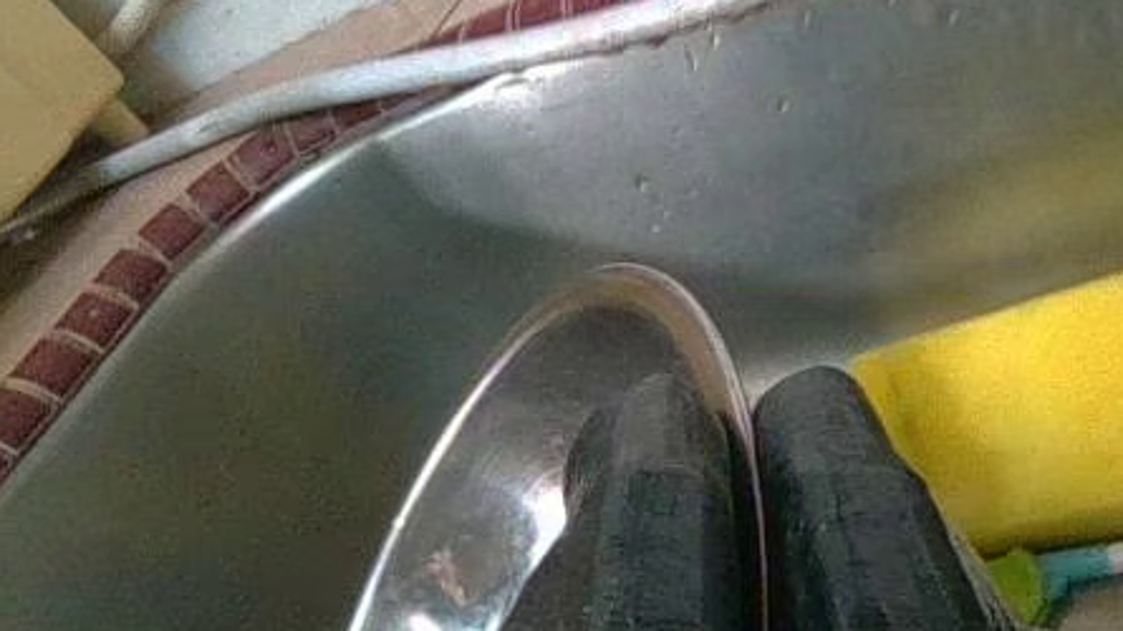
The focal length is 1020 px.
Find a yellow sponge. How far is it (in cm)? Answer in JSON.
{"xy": [1056, 412], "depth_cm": 26.0}
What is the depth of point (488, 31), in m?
0.29
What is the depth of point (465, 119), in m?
0.29
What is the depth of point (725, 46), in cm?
24.2
